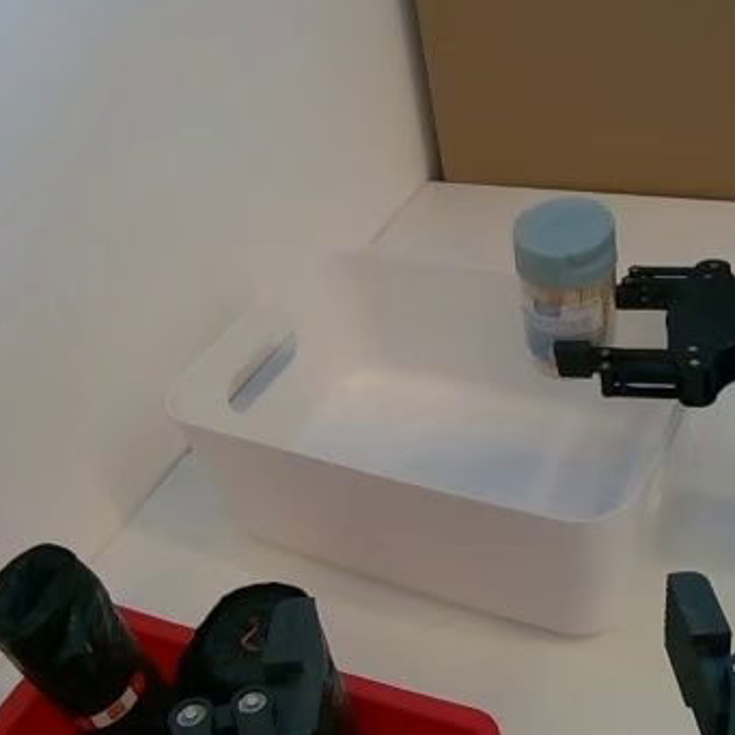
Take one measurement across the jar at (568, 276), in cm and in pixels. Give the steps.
Real span ≈ 7.0 cm
Edges: (560, 200), (575, 339)
Span in the image = √((575 − 560)² + (339 − 200)²) = 140 px
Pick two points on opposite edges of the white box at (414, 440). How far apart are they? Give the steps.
Real span ≈ 21.3 cm
Edges: (371, 573), (470, 270)
Span in the image = √((470 − 371)² + (573 − 270)²) = 319 px
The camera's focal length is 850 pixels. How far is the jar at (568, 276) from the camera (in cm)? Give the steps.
Distance = focal length × real span / span in the image = 850 × 7.0 / 140 = 42.5 cm
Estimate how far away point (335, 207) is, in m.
0.810
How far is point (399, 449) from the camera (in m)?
0.621
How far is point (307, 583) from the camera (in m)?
0.539
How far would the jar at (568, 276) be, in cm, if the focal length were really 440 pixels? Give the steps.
Distance = focal length × real span / span in the image = 440 × 7.0 / 140 = 22.0 cm
